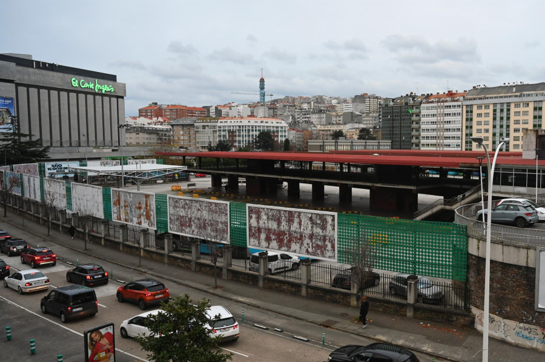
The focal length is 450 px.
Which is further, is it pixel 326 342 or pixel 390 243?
pixel 390 243

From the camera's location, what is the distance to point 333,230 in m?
24.7

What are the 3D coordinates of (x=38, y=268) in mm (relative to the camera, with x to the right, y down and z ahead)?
(-16436, 6145, 31781)

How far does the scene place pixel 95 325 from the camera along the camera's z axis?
2106cm

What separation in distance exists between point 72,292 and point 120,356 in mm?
5402

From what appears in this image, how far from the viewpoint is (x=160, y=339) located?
11953 mm

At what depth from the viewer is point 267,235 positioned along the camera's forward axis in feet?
89.6

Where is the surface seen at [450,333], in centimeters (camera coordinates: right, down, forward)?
(782, 670, 1984)

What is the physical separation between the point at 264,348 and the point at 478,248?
10371mm

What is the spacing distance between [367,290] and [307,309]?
3.29 m

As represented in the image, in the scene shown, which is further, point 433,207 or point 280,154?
point 280,154

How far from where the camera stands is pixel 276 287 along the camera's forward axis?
26.2 meters

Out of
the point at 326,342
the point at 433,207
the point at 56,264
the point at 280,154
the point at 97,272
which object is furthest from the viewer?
the point at 280,154

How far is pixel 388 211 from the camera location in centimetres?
5747

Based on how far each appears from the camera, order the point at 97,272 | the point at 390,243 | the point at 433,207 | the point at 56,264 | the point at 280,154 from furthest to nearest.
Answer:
the point at 280,154 > the point at 433,207 > the point at 56,264 > the point at 97,272 > the point at 390,243

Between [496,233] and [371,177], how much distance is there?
3585 centimetres

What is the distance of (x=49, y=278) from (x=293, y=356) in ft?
62.5

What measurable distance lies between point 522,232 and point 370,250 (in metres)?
6.91

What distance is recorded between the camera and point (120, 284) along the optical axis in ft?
91.7

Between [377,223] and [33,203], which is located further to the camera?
[33,203]

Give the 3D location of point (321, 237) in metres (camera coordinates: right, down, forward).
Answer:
(2.74, 3.14, 25.12)

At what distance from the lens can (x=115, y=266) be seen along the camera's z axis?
32531mm

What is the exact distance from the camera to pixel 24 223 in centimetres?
5016
